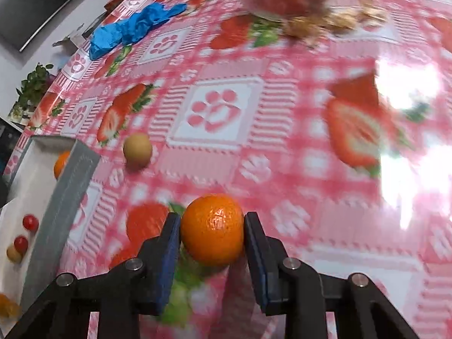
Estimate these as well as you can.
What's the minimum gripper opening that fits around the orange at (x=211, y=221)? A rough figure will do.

3 centimeters

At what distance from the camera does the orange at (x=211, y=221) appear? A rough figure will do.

10 centimeters

